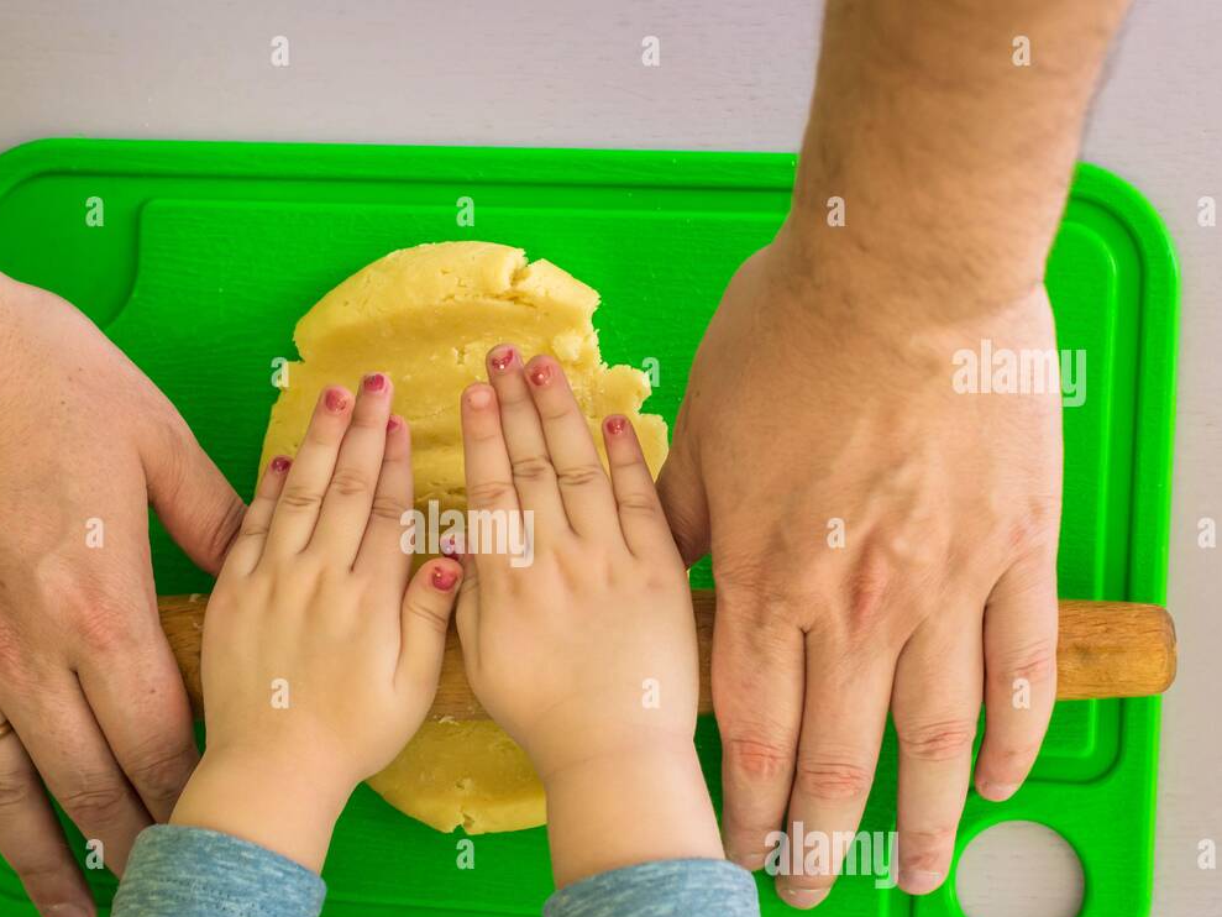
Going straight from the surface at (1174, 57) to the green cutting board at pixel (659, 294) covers 16 centimeters.
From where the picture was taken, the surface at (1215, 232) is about 44 centimeters away.
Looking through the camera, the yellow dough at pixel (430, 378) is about 44 centimeters away.
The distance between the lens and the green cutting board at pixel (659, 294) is 45 centimeters.
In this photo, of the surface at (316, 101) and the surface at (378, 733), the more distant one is the surface at (316, 101).
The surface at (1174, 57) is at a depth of 45 centimeters.
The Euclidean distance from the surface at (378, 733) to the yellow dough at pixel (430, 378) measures 10 centimeters.
